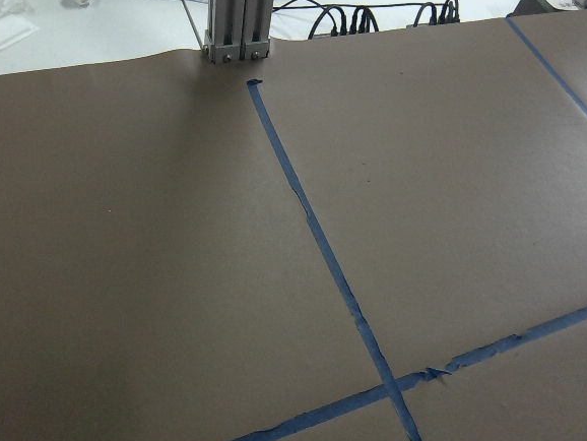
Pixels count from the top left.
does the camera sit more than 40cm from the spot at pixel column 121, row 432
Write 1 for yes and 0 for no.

0

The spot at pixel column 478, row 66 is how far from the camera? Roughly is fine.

approximately 24in

